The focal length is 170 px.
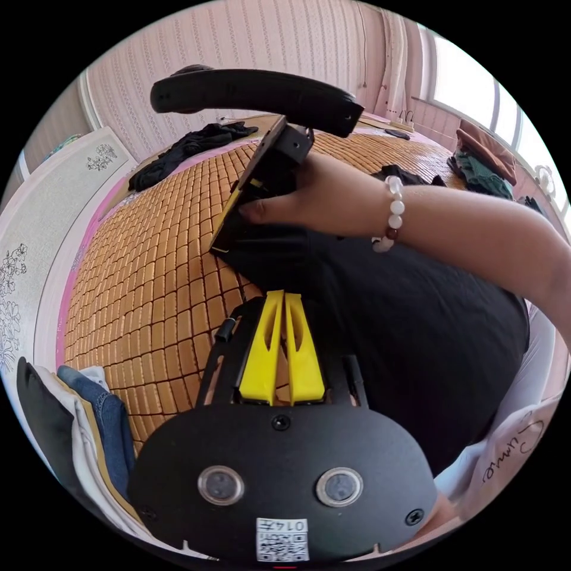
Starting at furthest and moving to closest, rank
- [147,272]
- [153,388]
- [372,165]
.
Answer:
1. [372,165]
2. [147,272]
3. [153,388]

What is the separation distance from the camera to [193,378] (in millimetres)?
172

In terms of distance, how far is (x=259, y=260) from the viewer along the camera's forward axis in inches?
9.41

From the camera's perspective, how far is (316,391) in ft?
0.20

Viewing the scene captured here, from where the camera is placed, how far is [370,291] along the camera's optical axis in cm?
20.3

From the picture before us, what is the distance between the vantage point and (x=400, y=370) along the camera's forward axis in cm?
15.8

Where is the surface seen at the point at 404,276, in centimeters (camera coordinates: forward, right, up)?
(20.9, 17.1, 2.1)

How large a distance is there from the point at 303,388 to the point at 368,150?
74.2 cm

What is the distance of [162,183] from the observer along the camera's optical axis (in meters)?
0.48

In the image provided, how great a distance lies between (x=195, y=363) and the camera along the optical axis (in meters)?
0.18

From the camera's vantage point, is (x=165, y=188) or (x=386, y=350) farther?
(x=165, y=188)

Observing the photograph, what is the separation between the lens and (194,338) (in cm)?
19.6

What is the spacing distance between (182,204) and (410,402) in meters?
0.61

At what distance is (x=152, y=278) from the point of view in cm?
25.5

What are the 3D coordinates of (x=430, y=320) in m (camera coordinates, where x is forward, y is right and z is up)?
(0.179, 0.198, -0.042)

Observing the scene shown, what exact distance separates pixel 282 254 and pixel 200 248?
0.498 ft

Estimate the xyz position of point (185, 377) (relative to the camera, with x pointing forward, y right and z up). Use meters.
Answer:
(0.173, -0.131, -0.111)

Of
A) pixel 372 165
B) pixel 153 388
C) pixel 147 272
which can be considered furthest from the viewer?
pixel 372 165

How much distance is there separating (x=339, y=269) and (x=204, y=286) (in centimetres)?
19.9

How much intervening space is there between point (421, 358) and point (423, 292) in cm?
9.4

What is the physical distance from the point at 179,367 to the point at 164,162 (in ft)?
2.87

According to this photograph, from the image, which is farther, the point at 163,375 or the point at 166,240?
the point at 166,240
